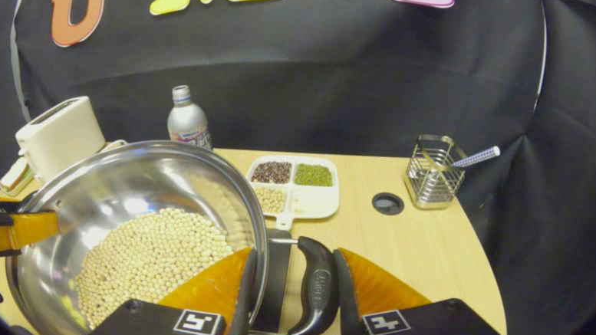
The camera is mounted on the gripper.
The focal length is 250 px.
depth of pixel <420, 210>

14.0 inches

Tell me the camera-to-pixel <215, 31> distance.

18.5 inches

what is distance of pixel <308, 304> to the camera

4.1 inches

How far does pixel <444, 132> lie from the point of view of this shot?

22.2 inches

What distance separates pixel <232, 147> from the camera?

25.7 inches

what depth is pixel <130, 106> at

22.9 inches

